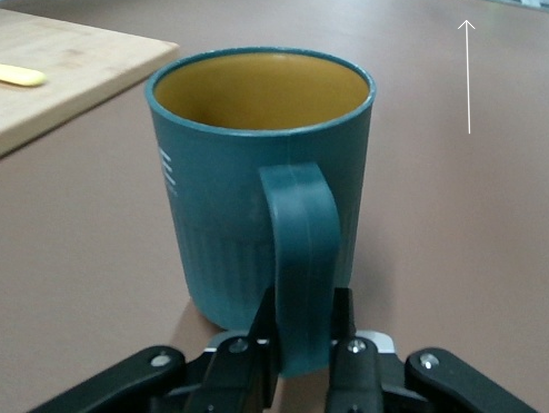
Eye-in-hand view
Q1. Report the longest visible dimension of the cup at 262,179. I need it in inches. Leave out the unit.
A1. 4.4

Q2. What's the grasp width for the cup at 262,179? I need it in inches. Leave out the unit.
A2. 2.7

